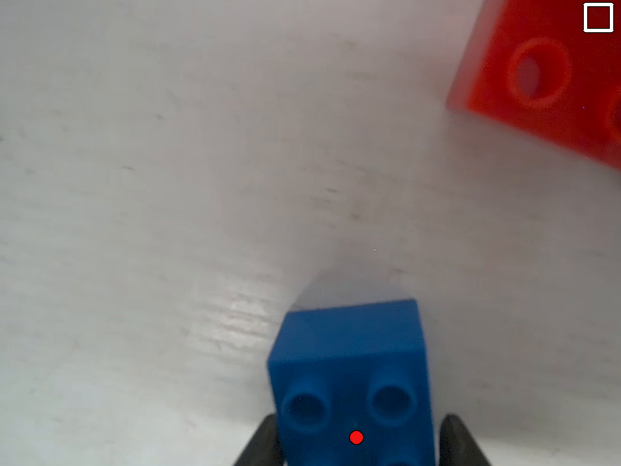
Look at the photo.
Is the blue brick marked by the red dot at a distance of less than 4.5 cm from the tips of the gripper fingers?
Yes.

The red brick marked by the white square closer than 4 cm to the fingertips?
No.

